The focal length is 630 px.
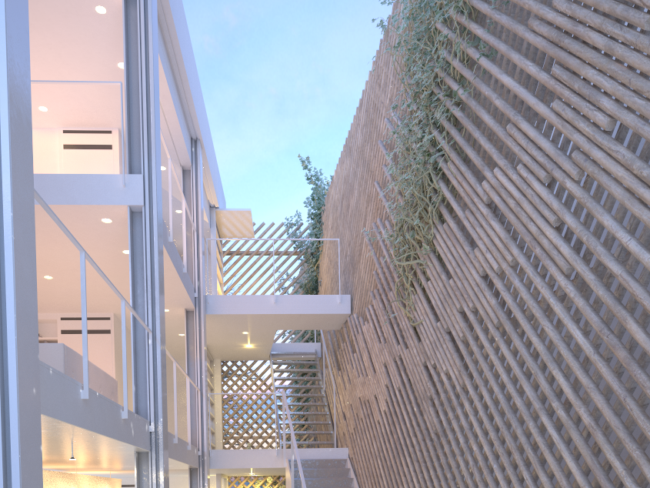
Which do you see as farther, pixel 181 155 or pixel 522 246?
pixel 181 155

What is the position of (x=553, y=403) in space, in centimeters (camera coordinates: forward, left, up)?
(213, -78, -50)

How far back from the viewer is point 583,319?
4.78 metres

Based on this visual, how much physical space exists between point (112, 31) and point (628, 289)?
3.65 metres

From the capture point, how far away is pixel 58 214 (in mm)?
3888

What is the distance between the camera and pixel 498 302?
2730 millimetres

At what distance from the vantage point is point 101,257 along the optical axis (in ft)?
14.7

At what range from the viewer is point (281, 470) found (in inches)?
228

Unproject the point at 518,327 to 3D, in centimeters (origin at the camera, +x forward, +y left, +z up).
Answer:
(283, -84, -34)

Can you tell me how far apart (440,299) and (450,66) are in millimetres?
1045

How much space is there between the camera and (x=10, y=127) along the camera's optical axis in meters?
1.86

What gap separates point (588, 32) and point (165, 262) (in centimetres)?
299

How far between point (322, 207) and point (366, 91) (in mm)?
2129

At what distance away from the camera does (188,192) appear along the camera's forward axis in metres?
5.96

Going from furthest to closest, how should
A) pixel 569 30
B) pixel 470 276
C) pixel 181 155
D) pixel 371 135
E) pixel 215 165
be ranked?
pixel 215 165 → pixel 181 155 → pixel 371 135 → pixel 470 276 → pixel 569 30

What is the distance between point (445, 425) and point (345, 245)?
3303 mm

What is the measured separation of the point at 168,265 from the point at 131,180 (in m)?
0.90

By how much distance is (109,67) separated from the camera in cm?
485

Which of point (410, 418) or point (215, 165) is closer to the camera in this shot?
point (410, 418)

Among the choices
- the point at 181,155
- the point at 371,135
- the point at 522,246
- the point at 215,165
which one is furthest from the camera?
the point at 215,165

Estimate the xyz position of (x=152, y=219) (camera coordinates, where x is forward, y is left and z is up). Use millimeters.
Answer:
(3818, 942, 116)

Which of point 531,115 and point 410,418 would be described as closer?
point 531,115

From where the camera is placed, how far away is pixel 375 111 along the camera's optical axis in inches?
213
